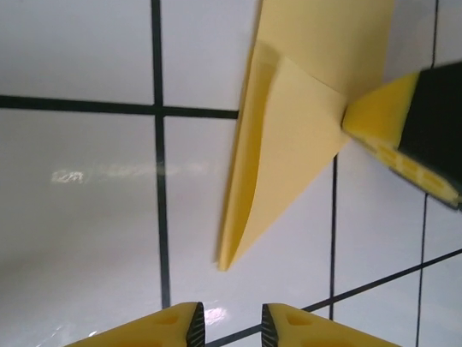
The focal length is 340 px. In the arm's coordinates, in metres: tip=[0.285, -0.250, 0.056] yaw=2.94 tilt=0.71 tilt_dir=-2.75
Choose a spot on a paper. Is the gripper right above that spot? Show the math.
Paper: at (320, 44)
Spot straight below the gripper: (162, 273)
Gap right in the picture ≈ 0.084 m
Gap up in the picture ≈ 0.102 m
Picture right, in the arm's axes = (cos(yaw), sin(yaw)) = (cos(2.94), sin(2.94)) = (-0.980, 0.200)
Picture up, in the arm's axes = (-sin(yaw), cos(yaw)) = (-0.200, -0.980)
Move = gap right × picture right + gap up × picture up = 0.084 × (-0.980, 0.200) + 0.102 × (-0.200, -0.980) = (-0.103, -0.083) m
Target = tip + move = (0.285, -0.250) + (-0.103, -0.083) = (0.182, -0.333) m
Distance to move = √((-0.103)² + (-0.083)²) = 0.132 m
Lined up (within 0.02 m)? 0.132 ≥ 0.02, so no
